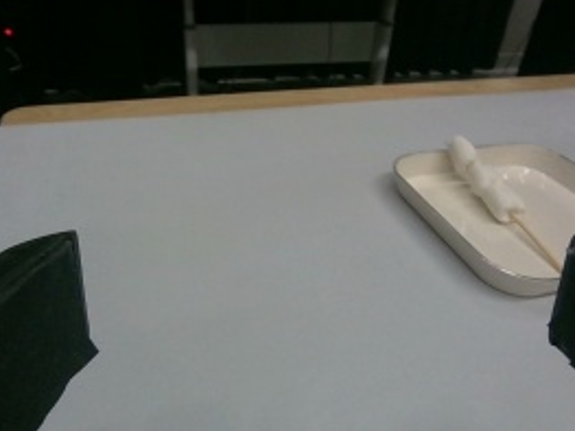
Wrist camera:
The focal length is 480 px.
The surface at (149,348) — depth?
22.5 cm
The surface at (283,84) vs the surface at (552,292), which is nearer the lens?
The surface at (552,292)
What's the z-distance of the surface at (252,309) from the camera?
25.1 cm
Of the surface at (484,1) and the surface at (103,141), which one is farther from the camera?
The surface at (484,1)
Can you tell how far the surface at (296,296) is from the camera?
26.1 cm
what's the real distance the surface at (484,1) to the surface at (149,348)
269.8 cm
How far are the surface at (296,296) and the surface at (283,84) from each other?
186.0 cm
